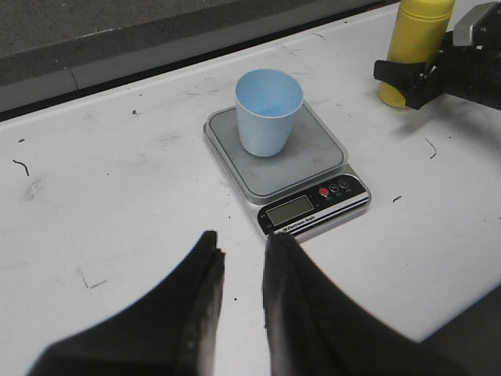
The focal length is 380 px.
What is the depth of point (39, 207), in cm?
44.7
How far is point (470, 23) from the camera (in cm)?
42.6
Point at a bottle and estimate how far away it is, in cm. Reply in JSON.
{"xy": [421, 23], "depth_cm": 46.8}
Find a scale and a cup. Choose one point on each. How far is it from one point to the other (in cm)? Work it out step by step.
Scale: pixel (301, 191), depth ≈ 45.3 cm
Cup: pixel (268, 95), depth ≈ 45.5 cm
Offset in the image plane ≈ 12.0 cm
Depth offset = 45.5 - 45.3 = 0.2 cm
Distance = √(offset in the image plane² + depth offset²) = √(12.0² + 0.2²) = 12.0 cm
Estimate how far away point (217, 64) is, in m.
0.616
